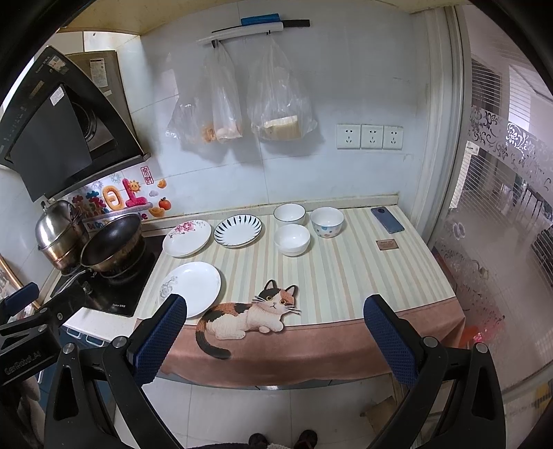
From the camera's viewpoint, is pixel (227,192) closer in than pixel (322,103)? Return a boolean.

False

Which one is less deep in the scene, pixel (402,274) or pixel (396,137)?

Pixel (402,274) is nearer the lens.

How far would I have to move to get from pixel (396,137) to pixel (322,103) in a straight line?

Straight line: 12.1 inches.

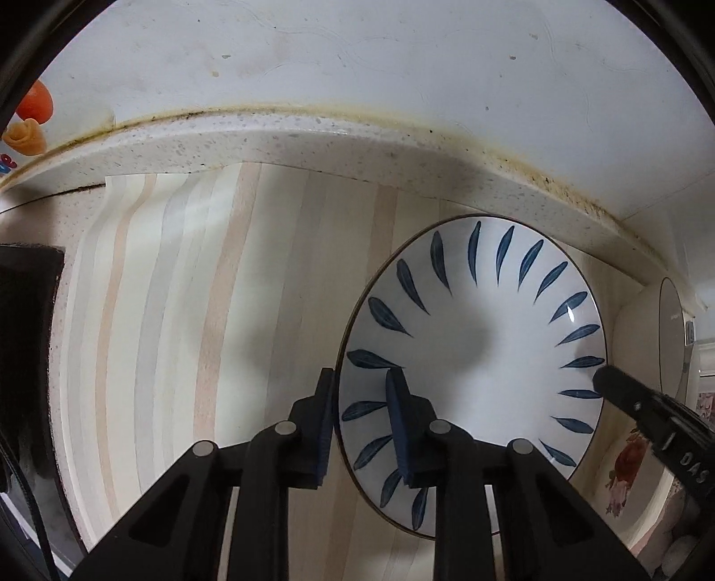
How far would I have to move to get from pixel (229,96) to pixel (183,285) in a straight line?

Straight line: 4.3 inches.

